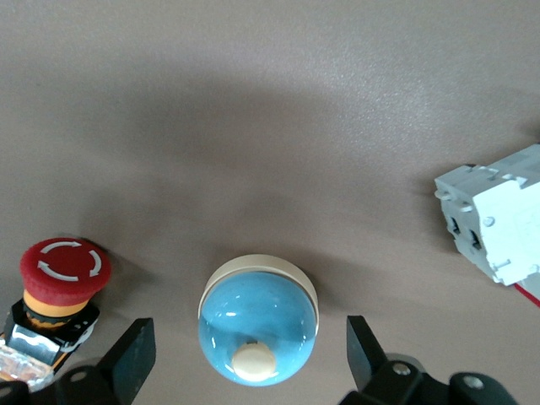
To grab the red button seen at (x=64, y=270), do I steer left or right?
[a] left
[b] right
a
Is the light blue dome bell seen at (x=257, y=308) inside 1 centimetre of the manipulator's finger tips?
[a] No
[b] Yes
a
